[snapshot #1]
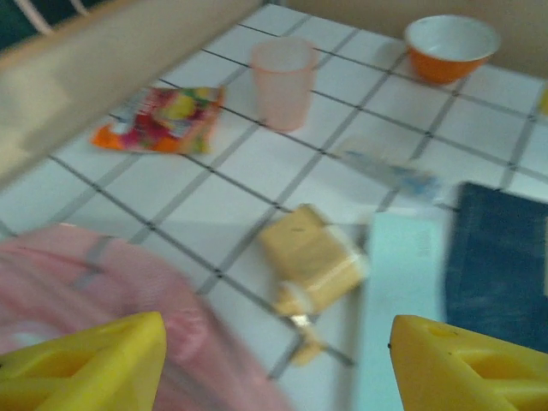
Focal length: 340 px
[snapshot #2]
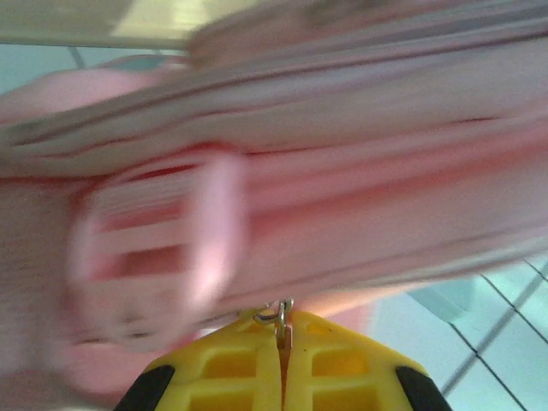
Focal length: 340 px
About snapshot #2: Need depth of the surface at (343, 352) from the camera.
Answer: 7.1 cm
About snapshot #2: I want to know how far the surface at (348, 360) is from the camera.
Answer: 7.0 cm
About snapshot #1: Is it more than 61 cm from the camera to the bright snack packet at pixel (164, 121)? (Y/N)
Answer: N
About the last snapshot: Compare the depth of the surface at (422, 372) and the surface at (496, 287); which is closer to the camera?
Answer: The surface at (422, 372)
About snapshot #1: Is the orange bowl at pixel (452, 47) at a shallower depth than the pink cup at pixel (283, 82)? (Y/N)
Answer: N
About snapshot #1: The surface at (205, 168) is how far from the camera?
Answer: 42.0 cm
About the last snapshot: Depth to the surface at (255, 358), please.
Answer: 6.9 cm
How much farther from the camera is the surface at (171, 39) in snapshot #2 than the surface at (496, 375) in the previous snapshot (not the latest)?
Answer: 41.3 cm
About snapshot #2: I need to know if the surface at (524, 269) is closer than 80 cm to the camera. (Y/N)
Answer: Y
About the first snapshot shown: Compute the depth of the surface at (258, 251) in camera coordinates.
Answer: 34.9 cm
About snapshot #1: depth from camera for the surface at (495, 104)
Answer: 46.1 cm
